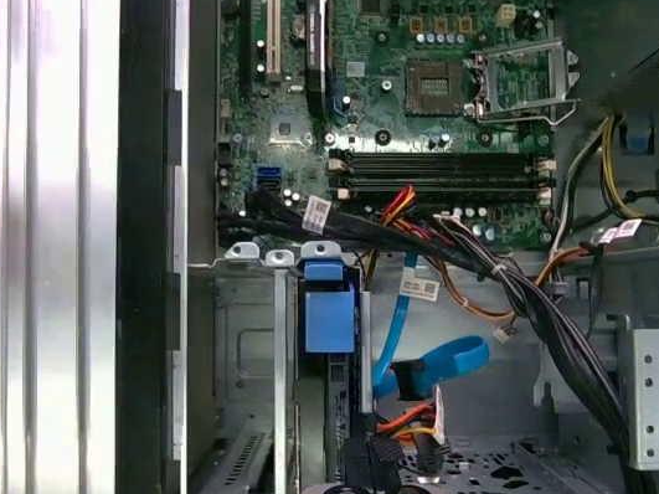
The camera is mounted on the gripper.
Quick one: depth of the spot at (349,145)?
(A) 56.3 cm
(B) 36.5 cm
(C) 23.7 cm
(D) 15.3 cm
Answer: (B) 36.5 cm
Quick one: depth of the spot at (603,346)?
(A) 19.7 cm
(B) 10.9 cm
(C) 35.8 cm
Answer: (C) 35.8 cm
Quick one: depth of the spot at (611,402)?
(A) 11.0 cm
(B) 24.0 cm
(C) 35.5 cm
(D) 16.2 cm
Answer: (B) 24.0 cm
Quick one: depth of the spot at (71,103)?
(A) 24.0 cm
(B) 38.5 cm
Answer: (B) 38.5 cm
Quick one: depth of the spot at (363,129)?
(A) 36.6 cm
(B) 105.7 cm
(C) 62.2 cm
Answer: (A) 36.6 cm
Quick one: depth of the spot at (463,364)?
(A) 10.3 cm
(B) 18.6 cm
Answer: (B) 18.6 cm
